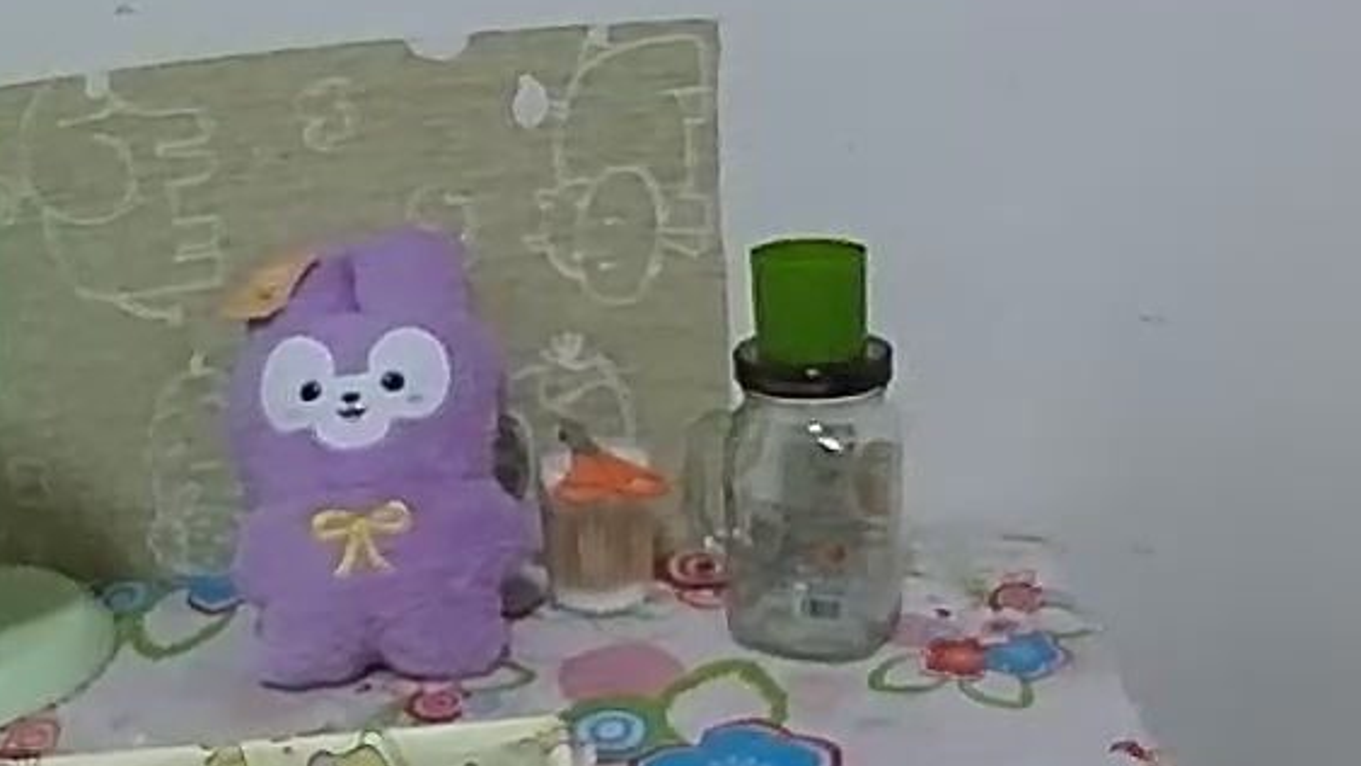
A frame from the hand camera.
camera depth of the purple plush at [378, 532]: 68.0 centimetres
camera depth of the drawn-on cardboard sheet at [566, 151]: 74.0 centimetres
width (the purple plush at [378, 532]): 12.4 centimetres
